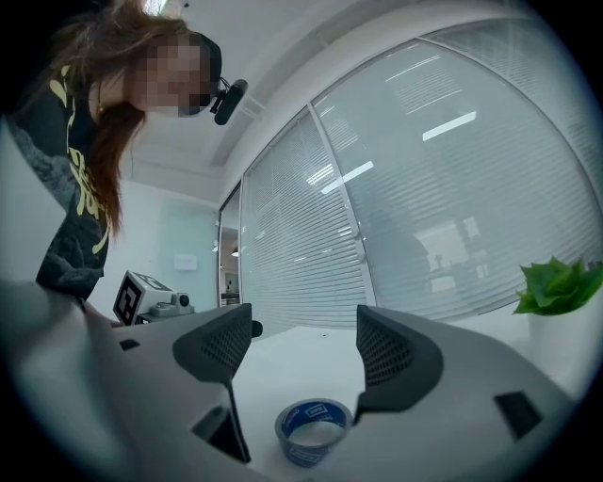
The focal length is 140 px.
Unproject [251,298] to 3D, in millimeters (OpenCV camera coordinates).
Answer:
(-415, 482, 1047)

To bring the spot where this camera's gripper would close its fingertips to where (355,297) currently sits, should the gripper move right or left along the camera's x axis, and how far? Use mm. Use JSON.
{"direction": "right", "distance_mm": 215}

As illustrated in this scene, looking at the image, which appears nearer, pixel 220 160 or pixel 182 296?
pixel 182 296

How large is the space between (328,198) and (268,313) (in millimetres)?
811

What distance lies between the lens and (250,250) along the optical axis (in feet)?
3.814

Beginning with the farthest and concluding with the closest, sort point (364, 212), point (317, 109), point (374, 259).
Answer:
point (317, 109)
point (364, 212)
point (374, 259)

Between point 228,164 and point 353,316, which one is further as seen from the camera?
point 228,164

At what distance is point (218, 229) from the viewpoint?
79.13 inches

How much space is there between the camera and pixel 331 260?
2.056 ft

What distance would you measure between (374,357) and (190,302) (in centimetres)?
212.9

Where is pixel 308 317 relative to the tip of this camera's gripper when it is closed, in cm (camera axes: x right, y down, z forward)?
(3.4, 34.3, 55.0)

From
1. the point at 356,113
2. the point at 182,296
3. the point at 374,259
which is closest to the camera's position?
the point at 182,296

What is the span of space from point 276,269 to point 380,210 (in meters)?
0.676

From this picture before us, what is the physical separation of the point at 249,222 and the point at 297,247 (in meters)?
0.685

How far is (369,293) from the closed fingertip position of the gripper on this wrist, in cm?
46.5

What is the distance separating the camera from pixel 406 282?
1.342 feet

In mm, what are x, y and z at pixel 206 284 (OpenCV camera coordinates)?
(-1302, 624, 1657)

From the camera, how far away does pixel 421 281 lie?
0.376m

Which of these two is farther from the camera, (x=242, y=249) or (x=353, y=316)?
(x=242, y=249)

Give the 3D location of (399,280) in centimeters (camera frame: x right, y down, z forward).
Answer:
(33.3, 14.4, 42.8)

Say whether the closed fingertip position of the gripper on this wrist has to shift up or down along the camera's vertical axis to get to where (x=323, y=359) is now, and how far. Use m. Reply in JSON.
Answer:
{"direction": "down", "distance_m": 0.273}

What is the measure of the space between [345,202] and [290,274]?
0.480 m

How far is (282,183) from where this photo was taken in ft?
3.284

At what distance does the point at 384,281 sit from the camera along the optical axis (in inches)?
18.12

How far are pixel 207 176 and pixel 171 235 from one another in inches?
50.30

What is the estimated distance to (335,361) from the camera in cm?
29.0

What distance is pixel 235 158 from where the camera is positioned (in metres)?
1.988
